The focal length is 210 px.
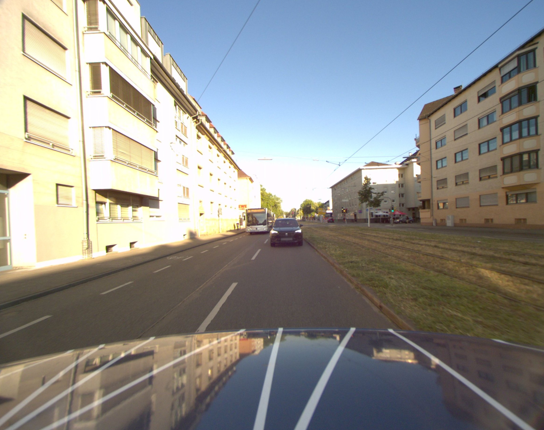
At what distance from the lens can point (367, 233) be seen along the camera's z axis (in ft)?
70.6

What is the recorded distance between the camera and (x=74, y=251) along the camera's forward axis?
8775 millimetres

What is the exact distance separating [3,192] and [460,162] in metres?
36.5

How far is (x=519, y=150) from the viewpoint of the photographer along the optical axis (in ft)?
57.4

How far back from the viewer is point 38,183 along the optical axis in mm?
7717

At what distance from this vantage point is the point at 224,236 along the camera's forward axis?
73.1 feet

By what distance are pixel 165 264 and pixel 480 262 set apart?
11.7m

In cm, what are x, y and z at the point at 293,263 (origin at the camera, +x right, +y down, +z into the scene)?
(88, 192, 842)

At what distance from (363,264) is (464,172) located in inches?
1042

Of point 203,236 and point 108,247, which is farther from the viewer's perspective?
point 203,236

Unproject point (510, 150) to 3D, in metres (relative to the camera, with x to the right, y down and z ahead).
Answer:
(21.22, -5.67, 18.20)

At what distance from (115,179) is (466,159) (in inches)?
1313

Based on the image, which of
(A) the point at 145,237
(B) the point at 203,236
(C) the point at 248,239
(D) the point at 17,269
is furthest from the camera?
(B) the point at 203,236

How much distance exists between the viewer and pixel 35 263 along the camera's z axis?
293 inches

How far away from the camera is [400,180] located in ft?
187

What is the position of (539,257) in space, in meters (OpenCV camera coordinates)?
(9.96, 1.58, 7.45)

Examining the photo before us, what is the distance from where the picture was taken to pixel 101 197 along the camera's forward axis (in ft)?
34.0

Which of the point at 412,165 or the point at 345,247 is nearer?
the point at 345,247

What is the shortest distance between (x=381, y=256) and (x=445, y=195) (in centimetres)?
2596

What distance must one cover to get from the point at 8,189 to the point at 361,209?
200ft

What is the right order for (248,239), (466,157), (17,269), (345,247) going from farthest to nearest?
(466,157), (248,239), (345,247), (17,269)

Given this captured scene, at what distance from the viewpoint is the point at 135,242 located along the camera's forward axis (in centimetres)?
1222

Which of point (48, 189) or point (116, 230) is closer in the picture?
point (48, 189)
